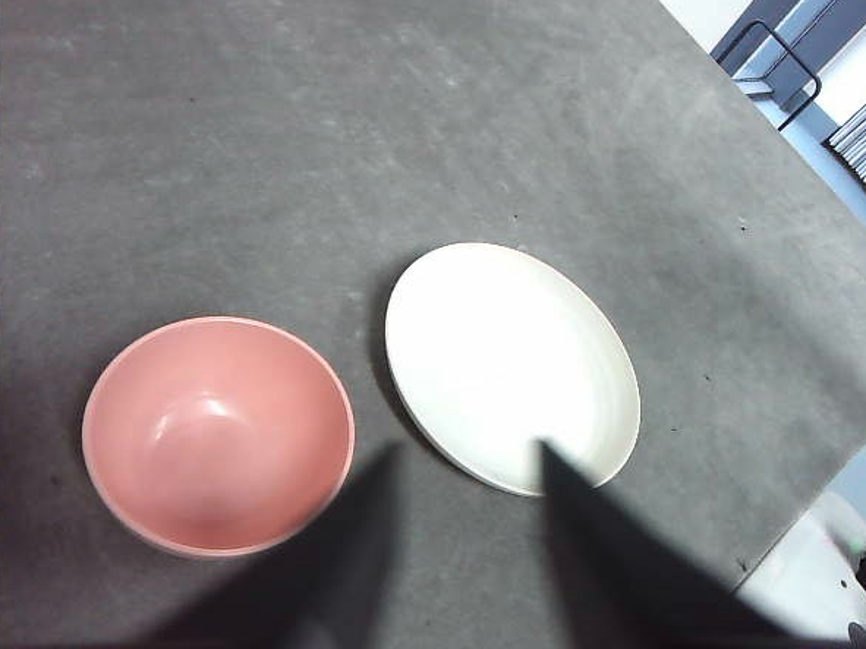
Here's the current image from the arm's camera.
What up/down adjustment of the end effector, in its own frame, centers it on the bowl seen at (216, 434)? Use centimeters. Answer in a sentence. The up/down move of the end effector in its own frame that lines it up with the bowl seen at (216, 434) is 12.0 centimeters down.
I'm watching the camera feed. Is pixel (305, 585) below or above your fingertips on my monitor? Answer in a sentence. In the photo, pixel (305, 585) is below the fingertips.
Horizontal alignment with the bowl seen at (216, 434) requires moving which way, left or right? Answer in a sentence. The side of the gripper that the bowl seen at (216, 434) is on is the left.
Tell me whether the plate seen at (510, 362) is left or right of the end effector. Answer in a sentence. Relative to the gripper, the plate seen at (510, 362) is on the right.
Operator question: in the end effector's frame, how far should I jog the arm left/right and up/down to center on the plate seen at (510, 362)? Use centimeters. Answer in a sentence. Aligning the claw with the plate seen at (510, 362) in the gripper's frame takes 2.7 centimeters right and 14.0 centimeters down.
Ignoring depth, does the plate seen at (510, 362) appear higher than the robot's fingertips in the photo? Yes.
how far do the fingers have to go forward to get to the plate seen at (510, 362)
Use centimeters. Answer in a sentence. To be level with the plate seen at (510, 362), the gripper must still advance 32.8 centimeters.
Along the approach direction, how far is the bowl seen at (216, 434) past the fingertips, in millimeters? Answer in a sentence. The forward offset of the bowl seen at (216, 434) from the gripper's fingertips along the tool axis is 200 millimeters.
